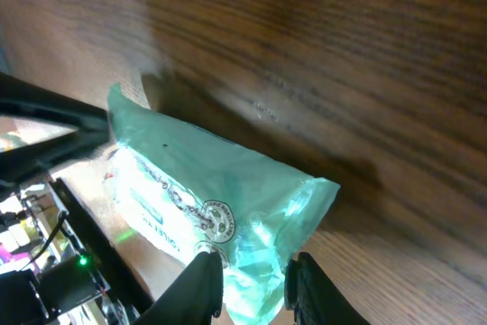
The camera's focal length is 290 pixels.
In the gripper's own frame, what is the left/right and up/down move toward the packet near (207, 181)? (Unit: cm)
Left 1.5 centimetres / up 2.1 centimetres

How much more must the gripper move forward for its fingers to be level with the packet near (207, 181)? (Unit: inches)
0.8 inches

